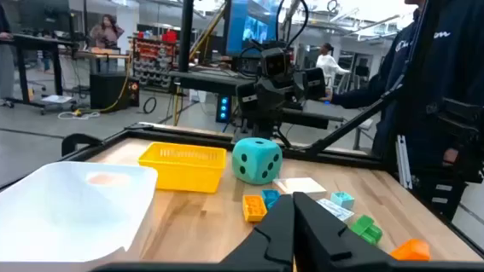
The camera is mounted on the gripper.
Question: Would shifting the block at (412,251) a little to the left in the picture bring it closer to the teal die at (257,154) there?
Answer: Yes

Question: If a sonar at the camera pinged, whose echo would come back first, the block at (412,251) or the teal die at (257,154)?
Answer: The block

Question: With view-space z negative in front of the camera, would the block at (412,251) or the teal die at (257,154) have a z of greater magnitude? Answer the teal die at (257,154) or the block at (412,251).
Answer: The teal die

Question: To touch the block at (412,251) and then the teal die at (257,154), should the gripper travel to the left or right?
Answer: Left

Question: Suppose a robot must pull the white tray at (71,216), not push it, so it lines up with the image centre. Which side of the white tray at (71,216) should the gripper hold, left or right?
Answer: Right

